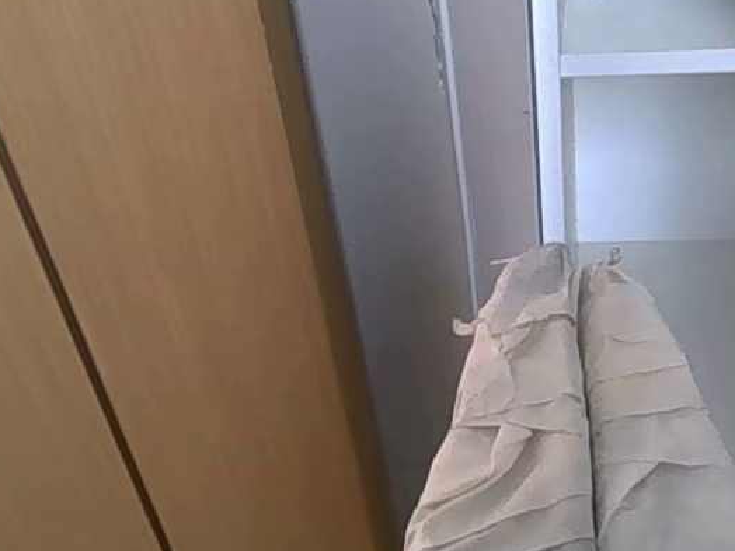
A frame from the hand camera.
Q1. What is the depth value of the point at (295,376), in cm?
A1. 51.3 cm.

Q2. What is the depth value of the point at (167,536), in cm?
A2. 58.7 cm.

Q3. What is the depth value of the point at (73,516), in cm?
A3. 58.7 cm.

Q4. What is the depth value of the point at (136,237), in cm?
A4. 48.4 cm.

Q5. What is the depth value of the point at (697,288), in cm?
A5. 107.5 cm.

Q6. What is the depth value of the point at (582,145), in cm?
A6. 110.4 cm.

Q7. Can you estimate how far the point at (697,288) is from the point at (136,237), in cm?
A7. 78.8 cm.

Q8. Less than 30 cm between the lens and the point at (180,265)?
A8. No.

